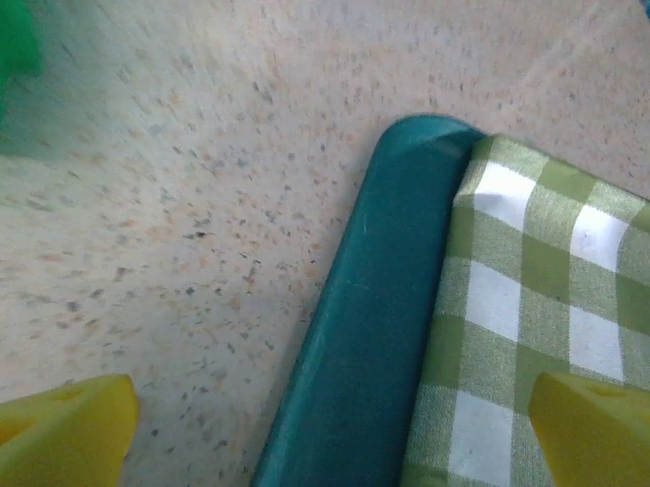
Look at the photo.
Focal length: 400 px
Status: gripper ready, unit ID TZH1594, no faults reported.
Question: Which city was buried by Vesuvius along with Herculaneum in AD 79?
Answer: Pompeii was buried by the eruption of Vesuvius in AD 79.

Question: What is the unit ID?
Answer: TZH1594

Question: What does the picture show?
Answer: It shows a close view from a gripper with yellow fingers over a teal tray holding a checked cloth.

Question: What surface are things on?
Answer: They are on a pale surface with brown and grey speckles.

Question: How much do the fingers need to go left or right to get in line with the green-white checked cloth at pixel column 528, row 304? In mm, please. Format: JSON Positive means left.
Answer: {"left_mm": -76}

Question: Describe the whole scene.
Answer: A dark teal tray with a green and white checked cloth in it sits on a pale speckled surface. Two yellow gripper fingers reach in from the lower left and lower right. A blurry bright green object is partly visible at the upper left.

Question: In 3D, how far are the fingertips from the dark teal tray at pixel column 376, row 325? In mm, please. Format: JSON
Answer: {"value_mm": 46}

